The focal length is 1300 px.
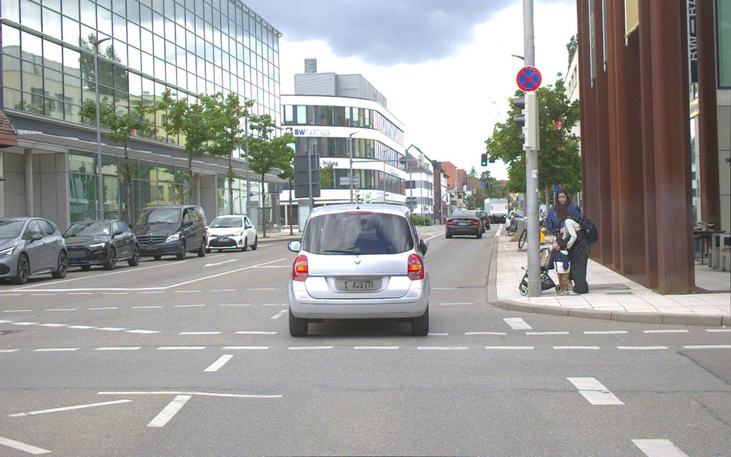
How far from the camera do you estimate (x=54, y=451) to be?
824 centimetres

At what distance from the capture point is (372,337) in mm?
15386

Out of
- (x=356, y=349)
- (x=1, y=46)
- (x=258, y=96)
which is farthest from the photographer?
(x=258, y=96)

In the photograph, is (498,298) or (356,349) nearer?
(356,349)

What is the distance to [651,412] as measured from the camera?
973 cm

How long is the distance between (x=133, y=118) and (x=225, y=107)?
11167 mm

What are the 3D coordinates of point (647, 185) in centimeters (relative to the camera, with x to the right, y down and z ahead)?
(553, -75, 2541)

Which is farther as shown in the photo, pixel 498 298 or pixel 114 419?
pixel 498 298

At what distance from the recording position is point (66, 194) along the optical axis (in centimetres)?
5671

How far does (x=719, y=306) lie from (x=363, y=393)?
8.42 m

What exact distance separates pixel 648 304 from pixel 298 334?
5238 mm

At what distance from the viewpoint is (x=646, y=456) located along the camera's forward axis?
7.94m

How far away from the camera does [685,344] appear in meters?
14.2

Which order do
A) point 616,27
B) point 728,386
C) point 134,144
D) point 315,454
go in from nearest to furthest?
point 315,454 < point 728,386 < point 616,27 < point 134,144

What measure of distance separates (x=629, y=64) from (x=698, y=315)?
10.0 m

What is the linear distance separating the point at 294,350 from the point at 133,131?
3924 cm

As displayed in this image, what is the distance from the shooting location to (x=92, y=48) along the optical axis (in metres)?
57.1

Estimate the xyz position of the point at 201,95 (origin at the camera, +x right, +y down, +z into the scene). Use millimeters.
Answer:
(-7591, -5968, 61129)

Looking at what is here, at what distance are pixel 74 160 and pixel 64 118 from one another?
2.91 m

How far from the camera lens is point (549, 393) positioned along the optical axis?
10739mm

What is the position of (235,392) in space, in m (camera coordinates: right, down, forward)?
(-1.06, 1.39, 10.85)

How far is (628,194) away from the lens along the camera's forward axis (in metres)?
27.1

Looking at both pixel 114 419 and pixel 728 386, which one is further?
pixel 728 386
